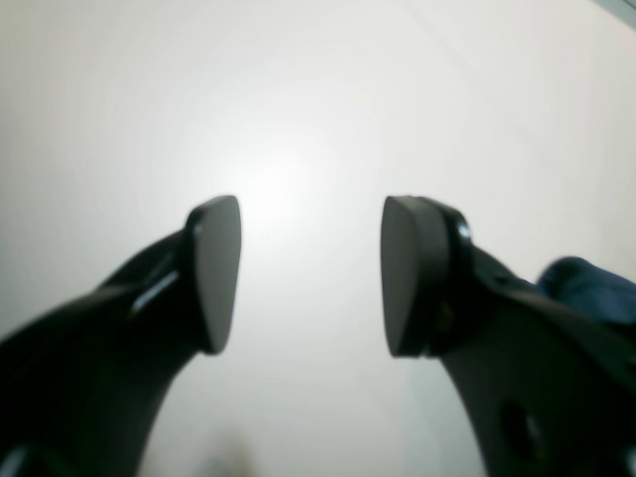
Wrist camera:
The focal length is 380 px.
**Could you tell me how far apart the point at [152, 21] and the point at [533, 226] really are?**
14 inches

**Could you tell me how far apart the point at [199, 46] and the point at [548, 238] really are?**
13 inches

**Could you tell me how far apart the point at [162, 21] and the point at [371, 216] really are?**
9 inches

**Give the depth of the point at [548, 238] relative to the camera.**
13 inches

**How far away from the viewer does the point at [533, 226] sit?**
13 inches

**Please compare the point at [188, 392] and the point at [152, 21] and say which is nearer to the camera.**
the point at [188, 392]

**how far away is the point at [162, 21] from the camera in this shot**
11 inches

**What is the depth value of the point at [199, 46]?**
11 inches

